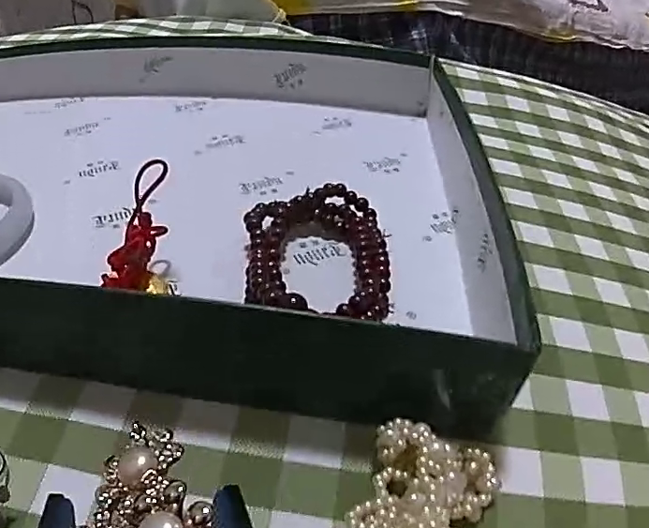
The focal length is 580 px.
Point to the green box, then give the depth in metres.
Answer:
(120, 341), 0.136 metres

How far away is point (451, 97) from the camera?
0.253 meters

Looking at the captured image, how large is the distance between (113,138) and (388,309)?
6.57 inches

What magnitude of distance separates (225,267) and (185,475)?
7.9cm

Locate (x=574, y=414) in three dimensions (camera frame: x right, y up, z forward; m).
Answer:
(0.080, -0.041, 0.162)

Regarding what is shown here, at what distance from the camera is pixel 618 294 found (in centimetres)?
21.4

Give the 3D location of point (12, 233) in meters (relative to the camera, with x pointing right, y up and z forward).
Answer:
(-0.112, 0.014, 0.188)

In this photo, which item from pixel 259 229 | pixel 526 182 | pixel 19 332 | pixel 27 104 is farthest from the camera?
pixel 27 104

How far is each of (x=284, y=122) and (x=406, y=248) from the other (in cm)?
11.0

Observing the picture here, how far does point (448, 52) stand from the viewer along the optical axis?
64.0cm

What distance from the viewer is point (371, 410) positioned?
145mm

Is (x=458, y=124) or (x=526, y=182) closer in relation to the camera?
(x=458, y=124)

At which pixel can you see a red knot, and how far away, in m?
(135, 250), 0.168 m

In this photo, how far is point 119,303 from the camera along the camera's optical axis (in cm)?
12.7

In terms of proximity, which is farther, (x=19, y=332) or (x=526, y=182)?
(x=526, y=182)

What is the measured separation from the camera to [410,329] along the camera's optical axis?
12.7 cm

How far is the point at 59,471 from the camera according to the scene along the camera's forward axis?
4.90 inches

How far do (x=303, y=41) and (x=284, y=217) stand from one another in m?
0.138

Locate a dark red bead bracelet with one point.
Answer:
(315, 261)

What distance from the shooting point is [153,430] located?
0.438 feet
